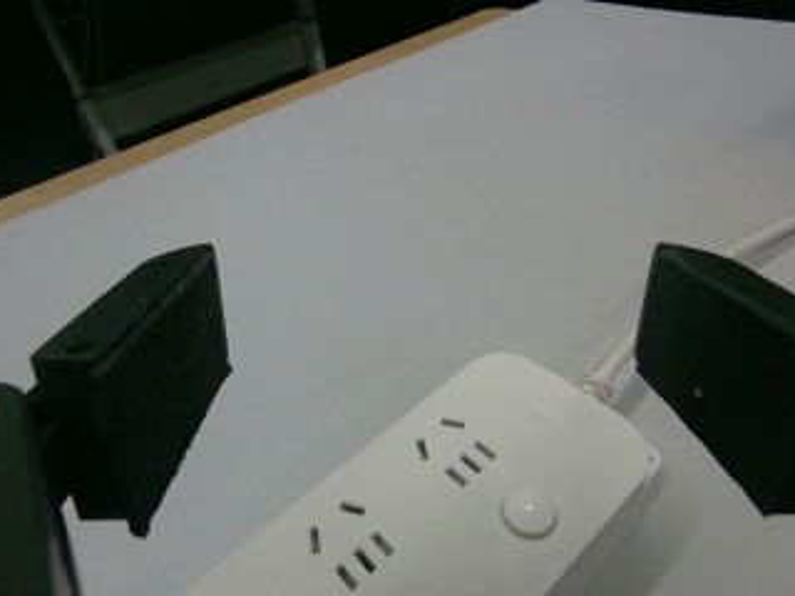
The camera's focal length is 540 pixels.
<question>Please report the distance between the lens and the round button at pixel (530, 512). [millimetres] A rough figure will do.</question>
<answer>around 148 millimetres</answer>
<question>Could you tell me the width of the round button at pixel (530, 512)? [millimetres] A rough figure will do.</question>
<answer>around 14 millimetres</answer>
